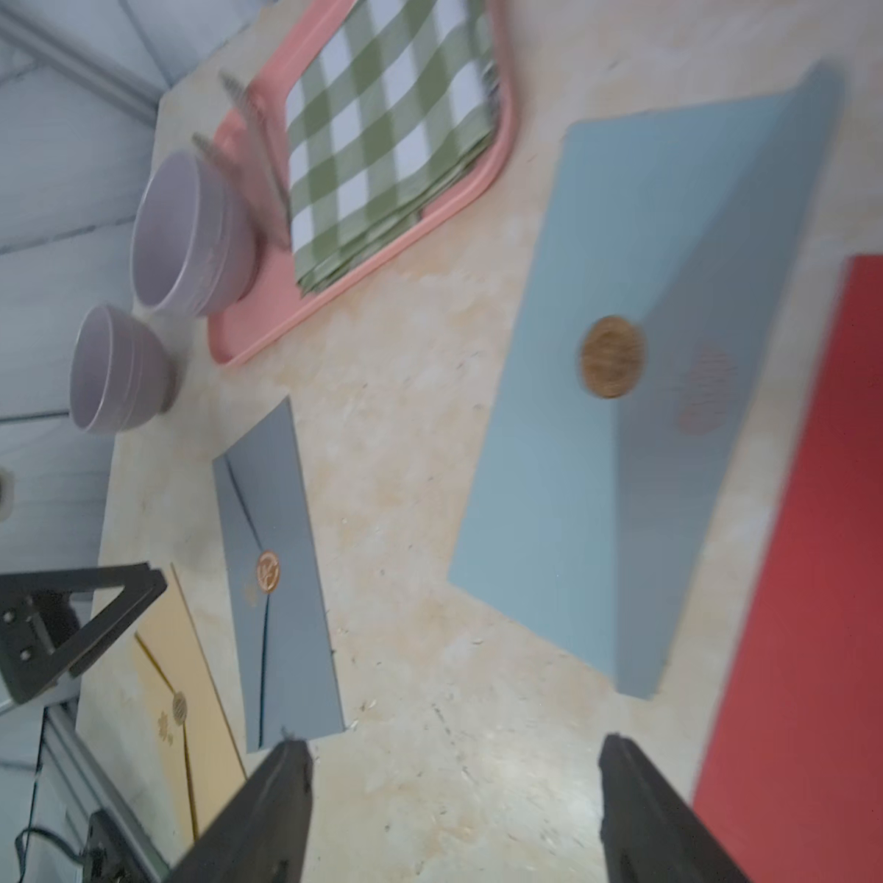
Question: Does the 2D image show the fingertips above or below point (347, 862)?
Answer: above

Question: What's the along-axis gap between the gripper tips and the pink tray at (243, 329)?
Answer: 13.6 inches

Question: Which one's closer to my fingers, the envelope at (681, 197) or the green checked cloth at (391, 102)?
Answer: the envelope

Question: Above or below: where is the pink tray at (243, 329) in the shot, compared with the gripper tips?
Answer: above

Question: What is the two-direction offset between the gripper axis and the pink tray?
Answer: left: 7.0 inches, up: 0.1 inches

